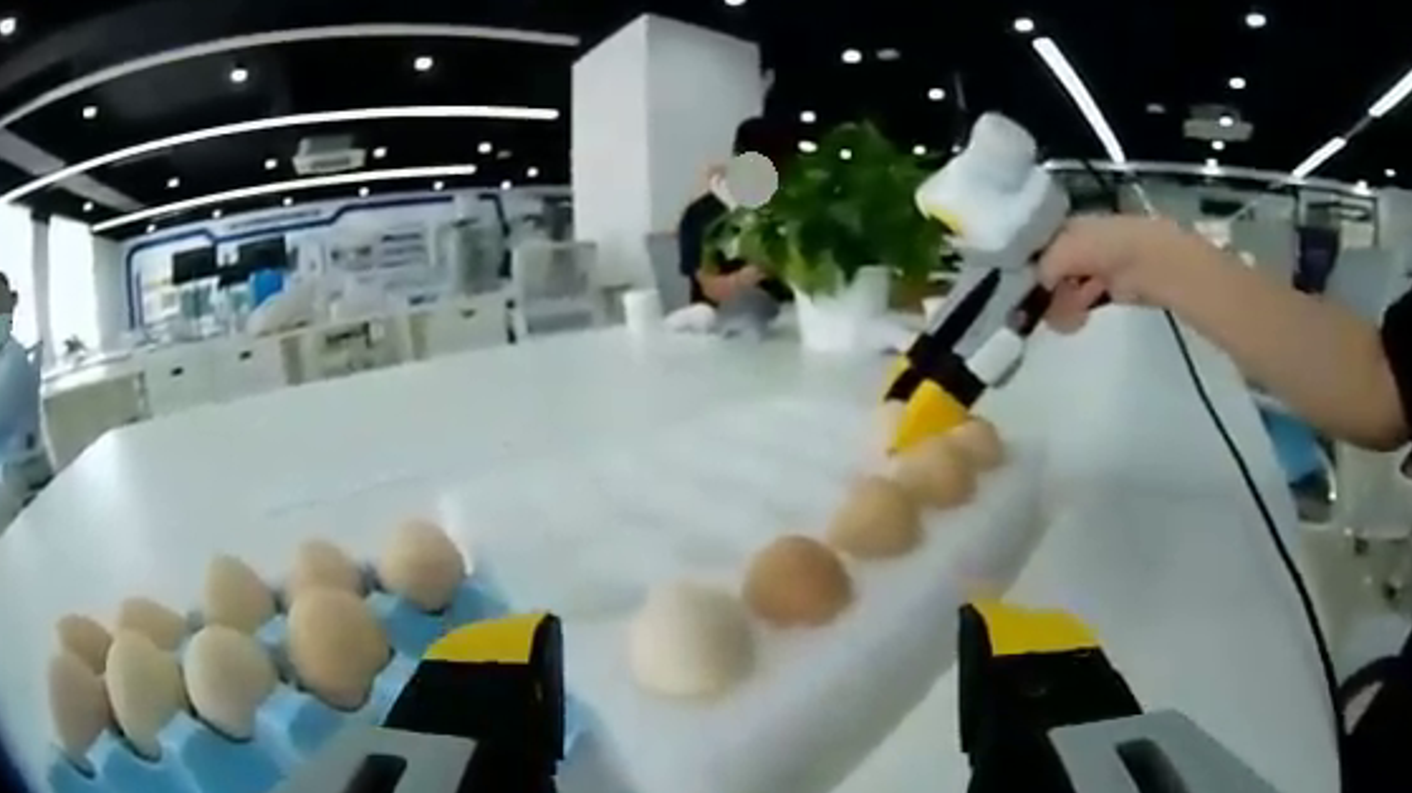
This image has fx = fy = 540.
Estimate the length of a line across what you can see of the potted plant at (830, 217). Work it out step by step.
Real span ≈ 24.6 cm
Edges: (784, 165), (893, 289)
Span in the image = √((893 - 784)² + (289 - 165)²) = 165 px
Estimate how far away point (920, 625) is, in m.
0.178
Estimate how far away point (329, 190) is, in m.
4.474
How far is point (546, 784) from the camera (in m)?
0.061
